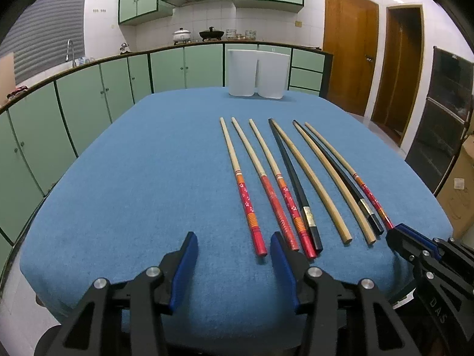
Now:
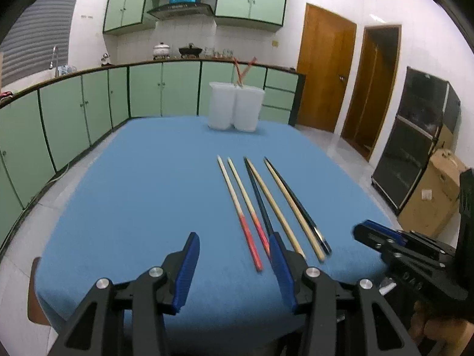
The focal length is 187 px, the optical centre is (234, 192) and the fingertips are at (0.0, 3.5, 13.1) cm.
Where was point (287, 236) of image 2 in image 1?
[326, 209]
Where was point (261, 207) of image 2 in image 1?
[290, 171]
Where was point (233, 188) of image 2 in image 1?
[254, 149]
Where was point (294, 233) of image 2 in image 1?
[336, 205]
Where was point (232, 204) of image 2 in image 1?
[252, 167]
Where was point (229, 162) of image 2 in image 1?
[250, 123]
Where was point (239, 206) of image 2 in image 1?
[261, 168]
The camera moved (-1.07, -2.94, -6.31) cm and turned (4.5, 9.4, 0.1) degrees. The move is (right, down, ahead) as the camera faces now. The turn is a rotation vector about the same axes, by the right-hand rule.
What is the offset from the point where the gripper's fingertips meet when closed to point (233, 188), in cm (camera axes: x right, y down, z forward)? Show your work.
In image 1: (254, 149)
Lens distortion: small
Corrected for the turn = (254, 149) rotated by (-4.5, -9.4, -0.1) degrees = (223, 164)
Shift in y = 164 - 188 = -24 px
Pixels from centre = 164 - 192 = -28 px
Depth = (focal length * move down - pixels from centre * move ahead) / shift = (187 * (-2.94) - (-28) * (-6.31)) / (-24) = (-549.78 - 176.68) / (-24) = -726.46 / (-24) = 30.3 cm
Right of the camera = (x - centre x) * depth / focal length = (233 - 234) * 30.3 / 187 = -0.2 cm
Down from the camera = (y - centre y) * depth / focal length = (188 - 192) * 30.3 / 187 = -0.6 cm
Offset = (right, down, depth) - fingertips = (-0.2, -0.6, 30.3) - (0.0, 3.5, 13.1) = (-0.2, -4.1, 17.2) cm
Between the fingers? no
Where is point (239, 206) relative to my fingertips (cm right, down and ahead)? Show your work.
In image 1: (261, 168)
Lens distortion: small
Corrected for the turn = (261, 168) rotated by (-4.5, -9.4, -0.1) degrees = (230, 183)
Shift in y = 183 - 206 = -23 px
Pixels from centre = 183 - 192 = -9 px
Depth = (focal length * move down - pixels from centre * move ahead) / shift = (187 * (-2.94) - (-9) * (-6.31)) / (-23) = (-549.78 - 56.79) / (-23) = -606.57 / (-23) = 26.4 cm
Right of the camera = (x - centre x) * depth / focal length = (239 - 234) * 26.4 / 187 = 0.7 cm
Down from the camera = (y - centre y) * depth / focal length = (206 - 192) * 26.4 / 187 = 2.0 cm
Offset = (right, down, depth) - fingertips = (0.7, 2.0, 26.4) - (0.0, 3.5, 13.1) = (0.7, -1.5, 13.3) cm
Between the fingers? no
